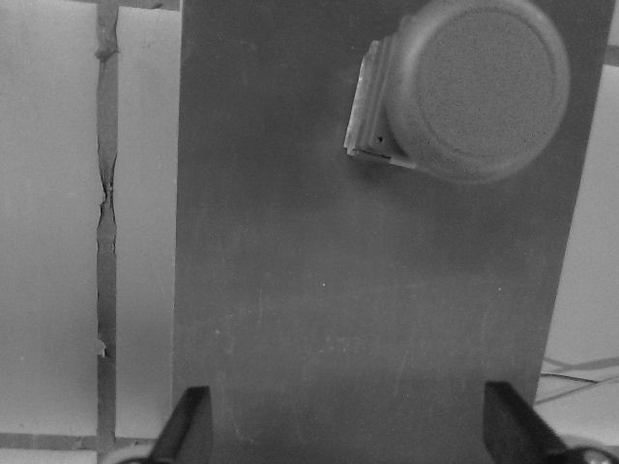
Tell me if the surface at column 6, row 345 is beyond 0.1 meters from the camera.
yes
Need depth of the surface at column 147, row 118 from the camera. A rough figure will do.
Maybe 0.22 meters.
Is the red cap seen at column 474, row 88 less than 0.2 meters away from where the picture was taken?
yes
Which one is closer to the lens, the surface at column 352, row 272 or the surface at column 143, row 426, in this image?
I'd say the surface at column 352, row 272.
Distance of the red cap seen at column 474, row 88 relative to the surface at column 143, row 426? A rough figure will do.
About 0.25 meters.
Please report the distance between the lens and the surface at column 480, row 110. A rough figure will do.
About 0.11 meters from the camera.
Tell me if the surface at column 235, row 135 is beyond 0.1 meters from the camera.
yes
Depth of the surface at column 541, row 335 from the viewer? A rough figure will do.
It's about 0.18 meters away.
